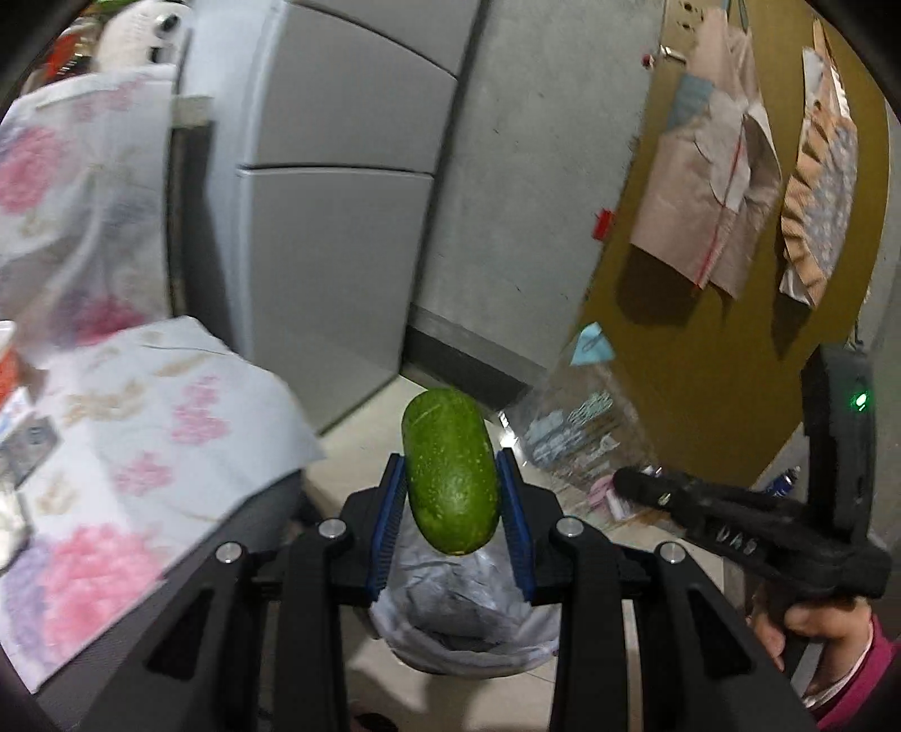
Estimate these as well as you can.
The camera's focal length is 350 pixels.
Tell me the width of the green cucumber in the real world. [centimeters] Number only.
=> 3.0
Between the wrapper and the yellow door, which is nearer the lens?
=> wrapper
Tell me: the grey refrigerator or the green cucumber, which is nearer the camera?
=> green cucumber
